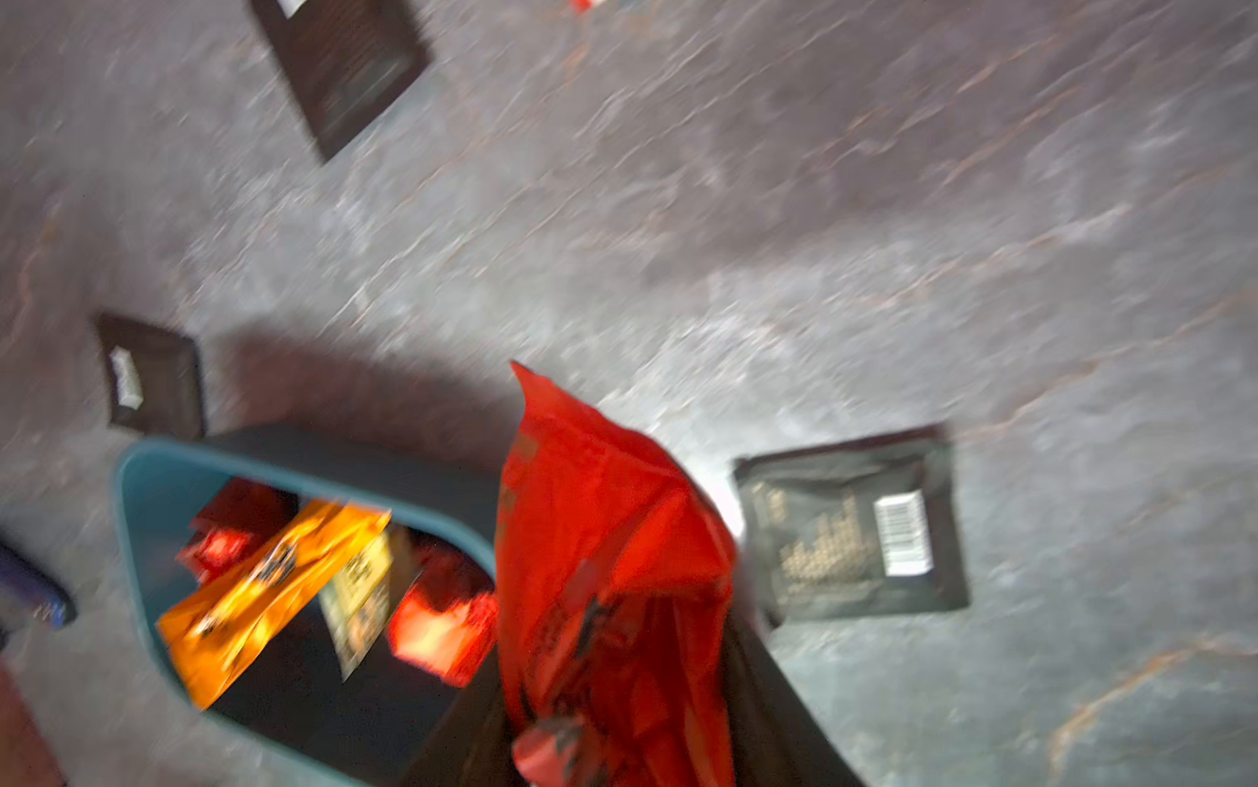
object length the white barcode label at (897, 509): 36 millimeters
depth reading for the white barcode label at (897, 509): 193 millimeters
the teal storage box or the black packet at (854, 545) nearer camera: The black packet
